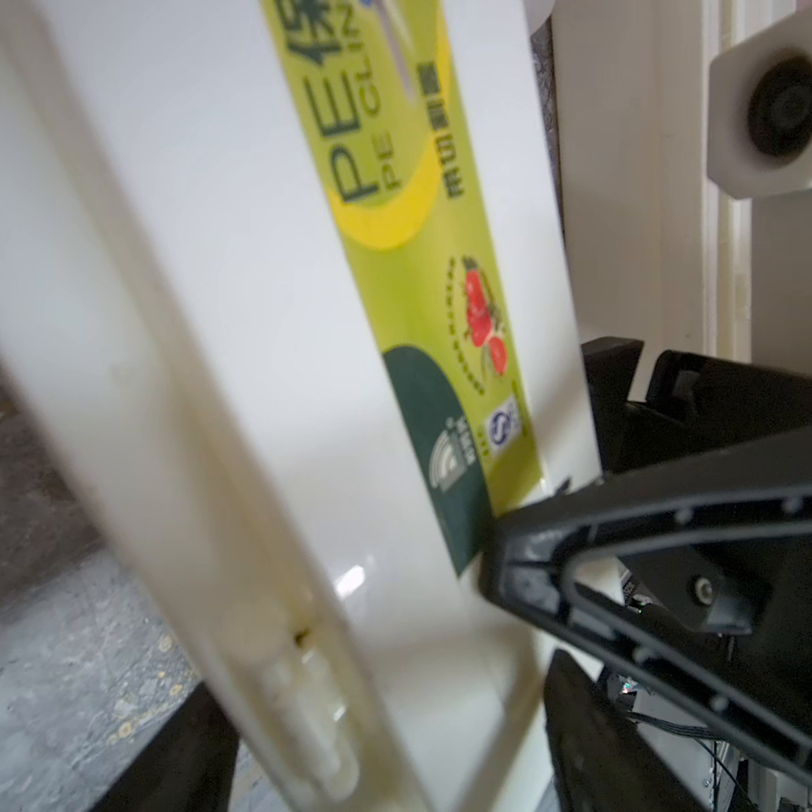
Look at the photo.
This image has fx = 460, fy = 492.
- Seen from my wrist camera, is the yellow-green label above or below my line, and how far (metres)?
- Offset is 0.101 meters up.
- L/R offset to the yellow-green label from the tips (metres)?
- 0.004 meters left, roughly.
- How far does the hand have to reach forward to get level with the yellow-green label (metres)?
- Close to 0.011 meters.
